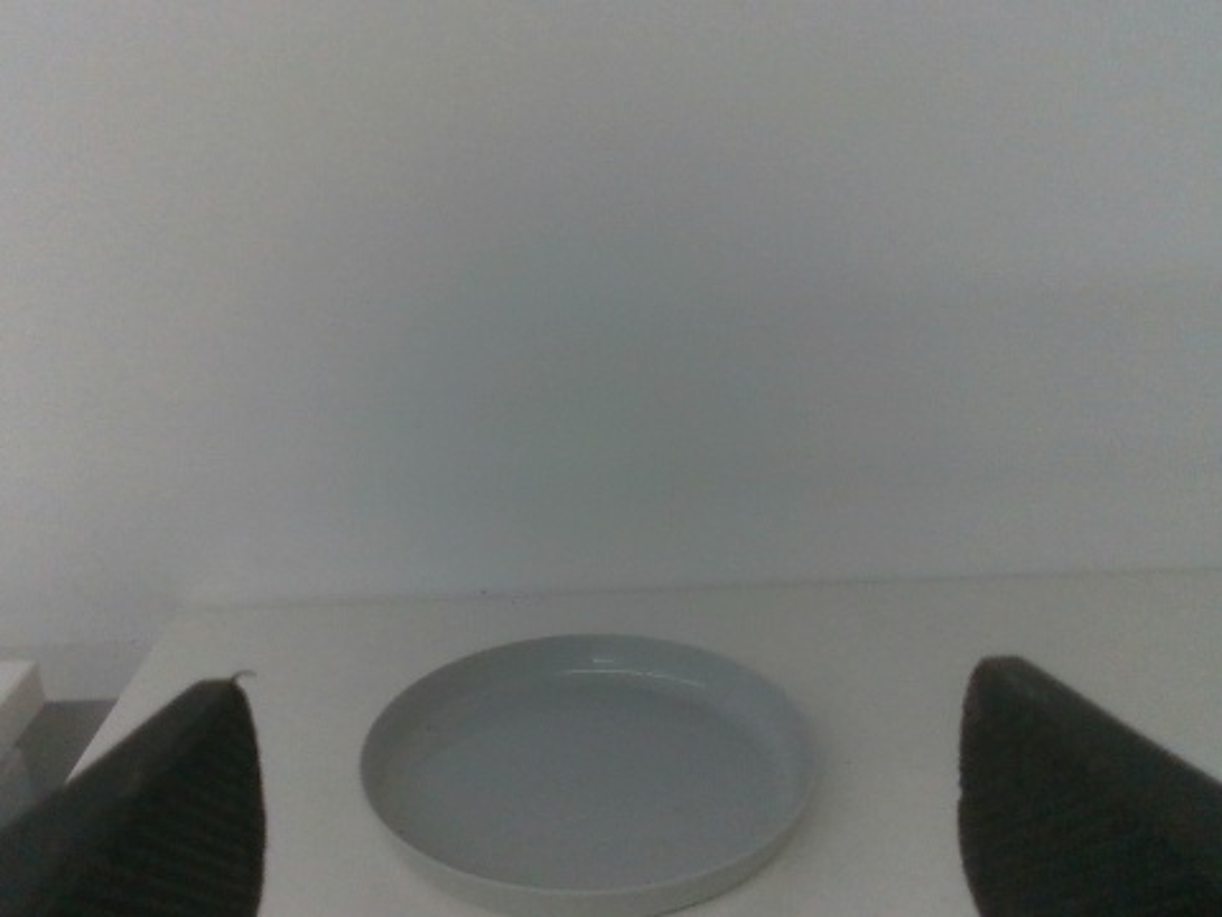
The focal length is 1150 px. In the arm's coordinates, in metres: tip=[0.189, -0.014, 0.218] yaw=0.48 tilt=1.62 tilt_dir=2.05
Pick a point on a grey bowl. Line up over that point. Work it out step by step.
Grey bowl: pixel (589, 770)
Where the gripper would land: below the image
Error right in the image ≈ 0.002 m
Error up in the image ≈ 0.309 m
Image right, in the arm's axes = (cos(yaw), sin(yaw)) = (cos(0.48), sin(0.48)) = (0.887, 0.462)
Image up, in the arm's axes = (-sin(yaw), cos(yaw)) = (-0.462, 0.887)
Move = error right × image right + error up × image up = 0.002 × (0.887, 0.462) + 0.309 × (-0.462, 0.887) = (-0.141, 0.275) m
Goal = tip + move = (0.189, -0.014) + (-0.141, 0.275) = (0.048, 0.261) m
Distance to move = √((-0.141)² + 0.275²) = 0.309 m
Lined up to begin with (within 0.02 m)? 0.309 ≥ 0.02, so no
